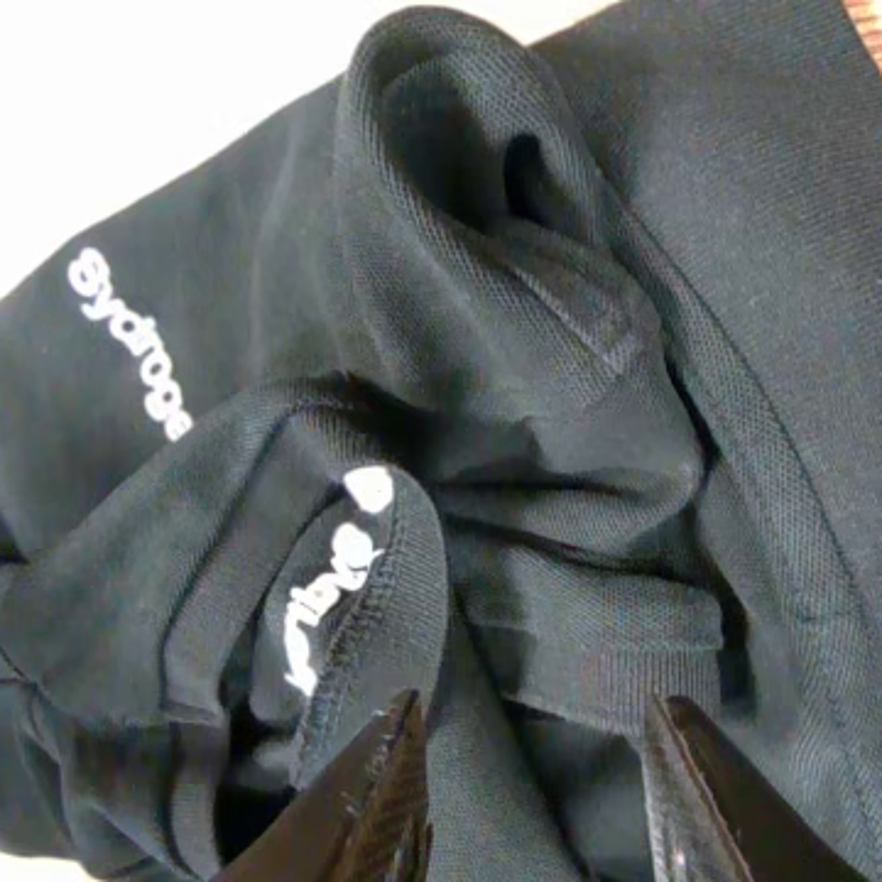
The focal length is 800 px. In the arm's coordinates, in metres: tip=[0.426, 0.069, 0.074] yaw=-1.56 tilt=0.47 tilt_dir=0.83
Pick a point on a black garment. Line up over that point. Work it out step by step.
Black garment: at (569, 278)
Spot straight below the gripper: (651, 605)
Offset right in the picture: about -0.010 m
Offset up in the picture: about 0.056 m
Picture right, in the arm's axes = (cos(yaw), sin(yaw)) = (cos(-1.56), sin(-1.56)) = (0.011, -1.000)
Picture up, in the arm's axes = (-sin(yaw), cos(yaw)) = (1.000, 0.011)
Move = offset right * picture right + offset up * picture up = -0.010 * (0.011, -1.000) + 0.056 * (1.000, 0.011) = (0.056, 0.011) m
Goal = tip + move = (0.426, 0.069) + (0.056, 0.011) = (0.482, 0.080) m
Distance to move = sqrt(0.056^2 + 0.011^2) = 0.057 m
Already lined up (within 0.02 m)? 0.057 >= 0.02, so no
